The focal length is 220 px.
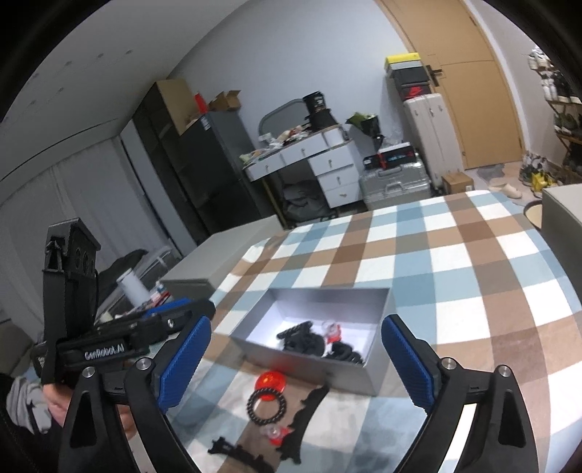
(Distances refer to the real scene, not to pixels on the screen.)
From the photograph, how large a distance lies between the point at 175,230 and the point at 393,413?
3.33m

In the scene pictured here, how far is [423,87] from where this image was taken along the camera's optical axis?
108.3 cm

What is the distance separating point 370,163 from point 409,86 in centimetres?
69.6

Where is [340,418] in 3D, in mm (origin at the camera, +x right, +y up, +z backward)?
(42, -163, -173)

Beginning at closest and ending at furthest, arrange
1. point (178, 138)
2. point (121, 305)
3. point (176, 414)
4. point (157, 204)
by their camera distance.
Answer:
point (176, 414)
point (121, 305)
point (178, 138)
point (157, 204)

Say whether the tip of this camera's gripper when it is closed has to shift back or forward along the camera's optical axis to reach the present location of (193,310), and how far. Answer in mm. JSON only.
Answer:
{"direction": "forward", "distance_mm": 19}

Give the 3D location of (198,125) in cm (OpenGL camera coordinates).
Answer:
(-96.9, 124.9, -178.6)

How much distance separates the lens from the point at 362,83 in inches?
59.79

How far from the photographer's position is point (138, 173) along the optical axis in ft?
8.31

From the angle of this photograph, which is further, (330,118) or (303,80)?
(303,80)

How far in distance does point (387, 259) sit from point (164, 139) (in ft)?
9.27

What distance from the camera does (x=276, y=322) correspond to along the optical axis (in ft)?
1.09

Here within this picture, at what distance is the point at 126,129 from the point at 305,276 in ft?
11.61

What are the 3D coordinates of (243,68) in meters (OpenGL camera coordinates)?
(-0.577, 1.972, -1.749)

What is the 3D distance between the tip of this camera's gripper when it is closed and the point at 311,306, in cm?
17.5

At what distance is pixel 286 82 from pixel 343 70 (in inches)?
22.36

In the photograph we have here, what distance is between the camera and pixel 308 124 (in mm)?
1783

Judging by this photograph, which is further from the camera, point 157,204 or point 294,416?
point 157,204

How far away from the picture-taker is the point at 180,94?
194.4cm

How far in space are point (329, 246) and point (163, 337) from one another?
16.60 inches

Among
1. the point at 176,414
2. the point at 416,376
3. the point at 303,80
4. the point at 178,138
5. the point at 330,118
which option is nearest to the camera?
the point at 416,376

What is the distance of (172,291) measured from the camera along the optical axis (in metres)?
0.77

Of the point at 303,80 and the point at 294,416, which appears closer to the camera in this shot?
the point at 294,416

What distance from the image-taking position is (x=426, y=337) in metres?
0.21

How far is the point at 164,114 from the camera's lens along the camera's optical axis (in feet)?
6.24

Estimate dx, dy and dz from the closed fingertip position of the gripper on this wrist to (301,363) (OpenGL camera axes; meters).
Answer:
(0.002, -0.072, -0.073)

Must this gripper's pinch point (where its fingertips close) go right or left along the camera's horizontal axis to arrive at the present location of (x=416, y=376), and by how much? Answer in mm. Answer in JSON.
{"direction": "right", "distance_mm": 45}
